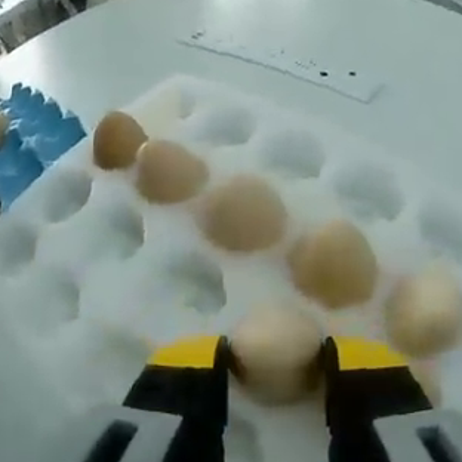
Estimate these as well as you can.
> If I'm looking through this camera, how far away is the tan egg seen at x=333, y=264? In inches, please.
5.0 inches
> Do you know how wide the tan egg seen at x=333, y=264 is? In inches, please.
1.4 inches
